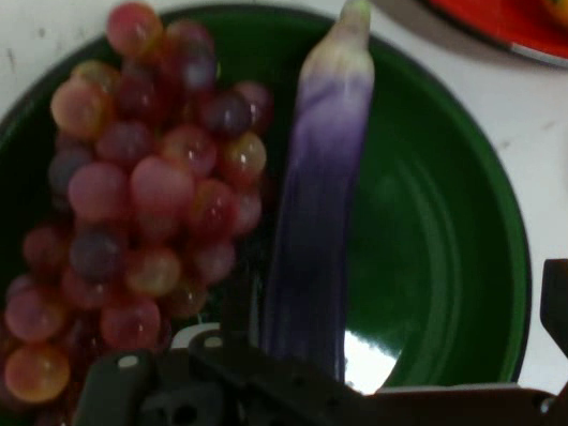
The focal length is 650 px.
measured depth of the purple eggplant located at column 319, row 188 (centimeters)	25.5
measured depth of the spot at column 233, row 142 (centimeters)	24.9
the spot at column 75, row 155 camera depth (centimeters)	23.8
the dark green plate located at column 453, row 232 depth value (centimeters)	28.0
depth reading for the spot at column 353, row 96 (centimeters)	25.6
